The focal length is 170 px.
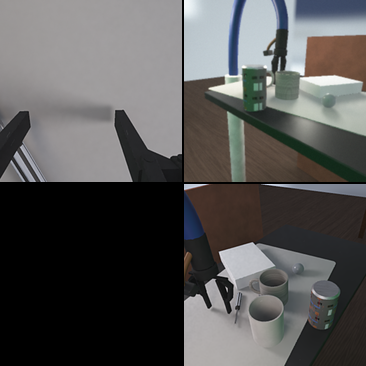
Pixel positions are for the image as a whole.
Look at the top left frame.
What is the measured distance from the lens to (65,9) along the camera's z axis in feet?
0.395

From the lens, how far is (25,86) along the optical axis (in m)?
0.135

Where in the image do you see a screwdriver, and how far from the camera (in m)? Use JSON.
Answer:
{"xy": [20, 157], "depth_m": 0.136}

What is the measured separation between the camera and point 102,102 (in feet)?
0.453

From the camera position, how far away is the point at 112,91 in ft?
0.444

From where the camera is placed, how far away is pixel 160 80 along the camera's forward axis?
0.133 m

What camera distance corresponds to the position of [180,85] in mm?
134

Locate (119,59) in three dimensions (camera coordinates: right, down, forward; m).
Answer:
(0.021, -0.023, 0.129)

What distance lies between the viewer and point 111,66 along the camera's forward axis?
13.0cm

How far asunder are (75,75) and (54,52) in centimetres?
2.3

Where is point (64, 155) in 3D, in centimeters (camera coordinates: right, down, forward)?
(-2.3, 5.6, 15.1)

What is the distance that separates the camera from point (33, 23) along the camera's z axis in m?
0.123

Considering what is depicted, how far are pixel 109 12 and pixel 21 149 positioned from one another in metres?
0.122
